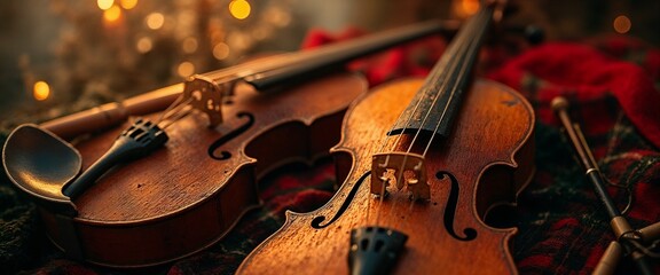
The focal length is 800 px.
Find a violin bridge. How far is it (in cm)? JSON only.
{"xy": [400, 173], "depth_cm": 59.6}
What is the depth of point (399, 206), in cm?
59.4
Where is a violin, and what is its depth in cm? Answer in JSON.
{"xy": [204, 152], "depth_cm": 70.0}
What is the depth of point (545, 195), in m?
0.732
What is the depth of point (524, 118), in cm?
72.8
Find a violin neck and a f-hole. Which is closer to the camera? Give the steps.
Violin neck: at (446, 81), depth ≈ 74.8 cm
F-hole: at (453, 209), depth ≈ 59.7 cm
Compare the depths: 59.7 < 74.8
Answer: f-hole
